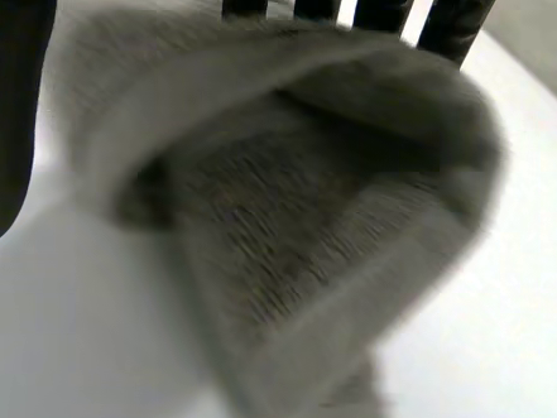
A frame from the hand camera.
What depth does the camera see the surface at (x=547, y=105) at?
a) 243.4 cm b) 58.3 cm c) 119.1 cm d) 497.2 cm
b) 58.3 cm
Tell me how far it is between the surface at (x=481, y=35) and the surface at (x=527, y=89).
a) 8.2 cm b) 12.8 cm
a) 8.2 cm
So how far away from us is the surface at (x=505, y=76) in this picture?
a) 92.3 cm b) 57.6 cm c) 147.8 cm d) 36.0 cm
b) 57.6 cm
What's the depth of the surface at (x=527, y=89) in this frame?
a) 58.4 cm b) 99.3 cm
a) 58.4 cm
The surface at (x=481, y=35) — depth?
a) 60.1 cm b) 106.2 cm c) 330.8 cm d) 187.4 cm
a) 60.1 cm
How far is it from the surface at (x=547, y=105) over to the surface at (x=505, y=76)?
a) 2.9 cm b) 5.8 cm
b) 5.8 cm
